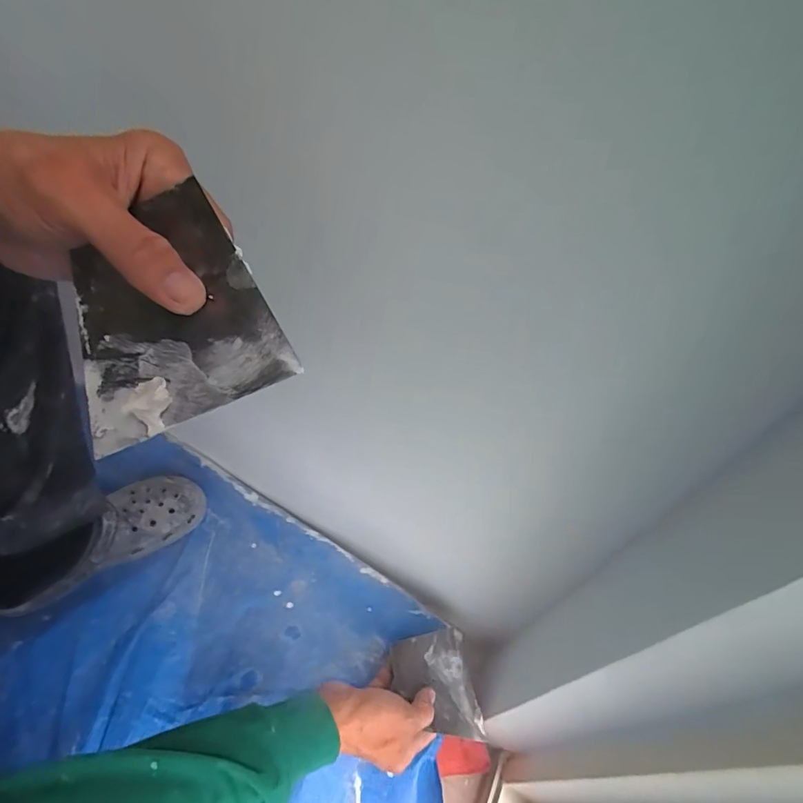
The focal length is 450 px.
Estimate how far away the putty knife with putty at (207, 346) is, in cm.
19.6
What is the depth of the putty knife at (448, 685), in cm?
47.1
